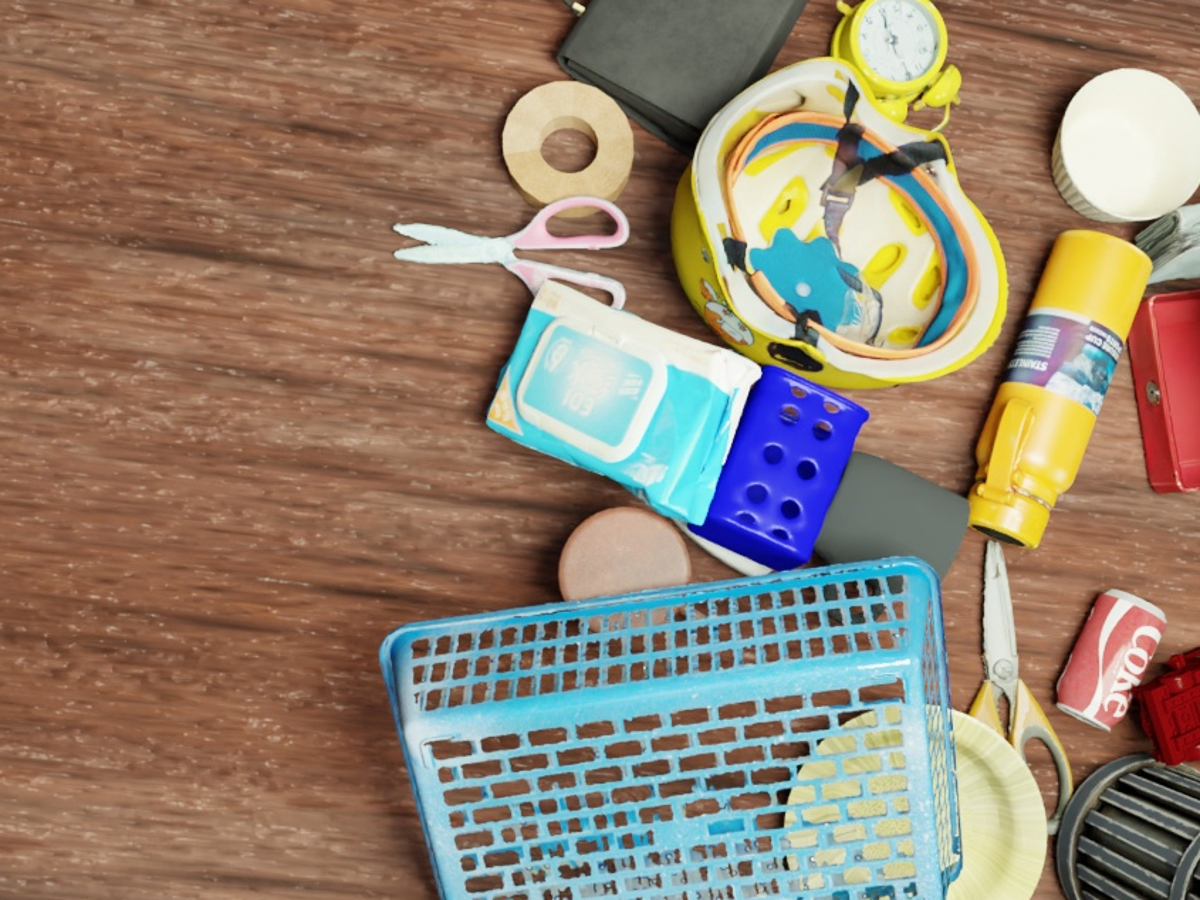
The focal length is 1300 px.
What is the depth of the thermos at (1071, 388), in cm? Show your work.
Opposite edges: (1113, 236), (997, 539)
Physical size across the line of sight: about 24.1 cm
Size in the image = sqrt((1113 - 997)^2 + (539 - 236)^2) = 324 px
Distance = focal length * physical size / size in the image = 1300 * 24.1 / 324 = 96.7 cm
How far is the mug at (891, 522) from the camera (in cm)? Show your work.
Opposite edges: (830, 503), (957, 555)
Physical size across the line of sight: about 9.8 cm
Size in the image = sqrt((957 - 830)^2 + (555 - 503)^2) = 137 px
Distance = focal length * physical size / size in the image = 1300 * 9.8 / 137 = 93.0 cm
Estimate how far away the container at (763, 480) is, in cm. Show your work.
Opposite edges: (819, 385), (731, 562)
Physical size across the line of sight: about 13.7 cm
Size in the image = sqrt((819 - 731)^2 + (562 - 385)^2) = 198 px
Distance = focal length * physical size / size in the image = 1300 * 13.7 / 198 = 89.9 cm
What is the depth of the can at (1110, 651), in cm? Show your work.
Opposite edges: (1140, 597), (1082, 721)
Physical size across the line of sight: about 10.3 cm
Size in the image = sqrt((1140 - 1082)^2 + (721 - 597)^2) = 137 px
Distance = focal length * physical size / size in the image = 1300 * 10.3 / 137 = 97.7 cm
